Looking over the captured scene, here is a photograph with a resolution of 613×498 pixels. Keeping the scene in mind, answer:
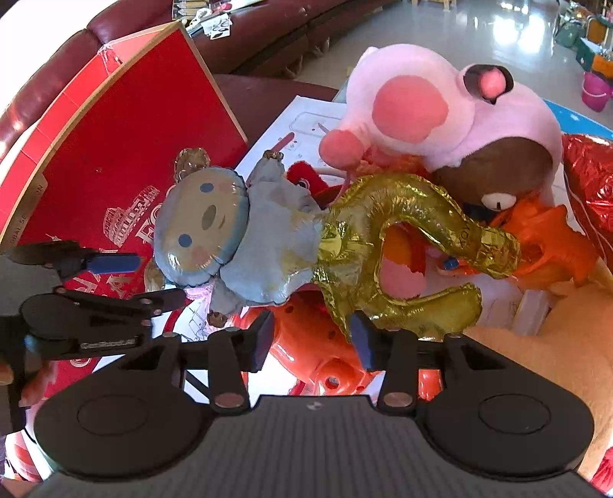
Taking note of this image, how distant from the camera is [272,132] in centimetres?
39.4

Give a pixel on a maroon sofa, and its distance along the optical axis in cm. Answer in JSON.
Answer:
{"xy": [267, 34], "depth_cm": 98.5}

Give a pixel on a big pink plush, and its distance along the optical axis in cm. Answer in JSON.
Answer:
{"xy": [440, 107], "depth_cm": 12.0}

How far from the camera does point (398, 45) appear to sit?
5.85 inches

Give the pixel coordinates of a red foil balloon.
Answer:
(590, 184)

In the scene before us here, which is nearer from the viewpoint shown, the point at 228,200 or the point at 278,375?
the point at 228,200

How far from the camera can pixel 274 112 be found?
0.453m

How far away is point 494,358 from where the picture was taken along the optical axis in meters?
0.068

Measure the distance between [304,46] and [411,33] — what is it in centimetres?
78.5

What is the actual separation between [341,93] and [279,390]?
1.387ft

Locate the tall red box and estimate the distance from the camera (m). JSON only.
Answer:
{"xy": [114, 153], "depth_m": 0.229}

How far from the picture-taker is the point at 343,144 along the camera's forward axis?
0.644 feet

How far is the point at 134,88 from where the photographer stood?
0.682ft

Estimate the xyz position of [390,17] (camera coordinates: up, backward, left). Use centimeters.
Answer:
(169.3, -152.8, -55.5)

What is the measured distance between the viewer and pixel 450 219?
0.156 metres

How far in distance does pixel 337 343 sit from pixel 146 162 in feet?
0.891

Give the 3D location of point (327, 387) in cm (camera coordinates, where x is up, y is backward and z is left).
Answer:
(-8.7, -16.6, -0.8)

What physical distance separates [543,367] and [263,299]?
0.520ft

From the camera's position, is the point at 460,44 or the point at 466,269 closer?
the point at 466,269

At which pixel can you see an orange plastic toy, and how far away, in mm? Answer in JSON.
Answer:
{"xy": [326, 363], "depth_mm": 174}

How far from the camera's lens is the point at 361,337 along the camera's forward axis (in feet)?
0.341

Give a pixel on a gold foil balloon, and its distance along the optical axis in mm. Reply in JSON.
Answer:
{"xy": [402, 214], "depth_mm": 162}
